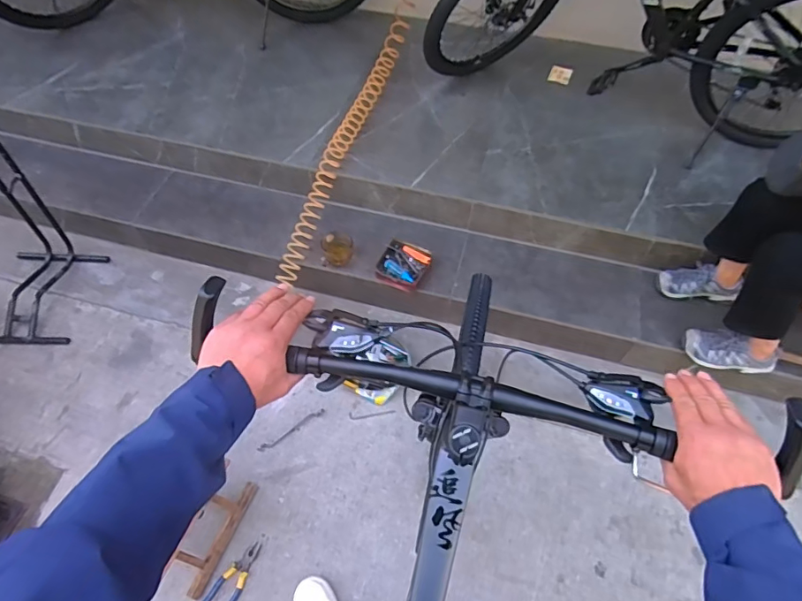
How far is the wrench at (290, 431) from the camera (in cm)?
151.7
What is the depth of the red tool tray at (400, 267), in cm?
168.0
